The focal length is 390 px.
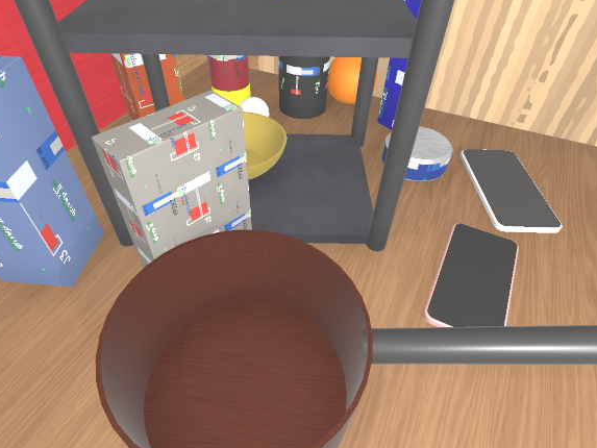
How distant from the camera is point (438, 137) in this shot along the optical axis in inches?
20.44

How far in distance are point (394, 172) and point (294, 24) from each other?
0.15 metres

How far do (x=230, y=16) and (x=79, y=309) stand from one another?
11.44 inches

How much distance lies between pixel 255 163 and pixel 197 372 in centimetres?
27.0

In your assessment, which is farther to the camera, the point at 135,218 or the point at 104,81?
the point at 104,81

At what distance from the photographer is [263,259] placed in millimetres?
326

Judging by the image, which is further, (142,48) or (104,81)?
(104,81)

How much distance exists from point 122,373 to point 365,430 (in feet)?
0.59

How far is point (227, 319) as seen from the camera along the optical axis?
0.35m

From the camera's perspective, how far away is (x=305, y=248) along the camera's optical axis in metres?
0.30

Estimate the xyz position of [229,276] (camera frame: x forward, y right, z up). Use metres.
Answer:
(0.338, -0.060, -0.046)

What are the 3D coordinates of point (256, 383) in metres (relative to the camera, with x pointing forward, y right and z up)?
(0.312, -0.033, -0.128)

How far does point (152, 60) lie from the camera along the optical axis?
0.47 meters

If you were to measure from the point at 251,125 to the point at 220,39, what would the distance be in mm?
242

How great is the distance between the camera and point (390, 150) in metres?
0.34

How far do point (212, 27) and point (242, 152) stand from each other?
92 millimetres

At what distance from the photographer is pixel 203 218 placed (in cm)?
30.2

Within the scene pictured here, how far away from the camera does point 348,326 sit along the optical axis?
29.3cm

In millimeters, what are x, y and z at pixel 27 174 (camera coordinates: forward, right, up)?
(304, -215, 39)

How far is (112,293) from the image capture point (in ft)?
1.22
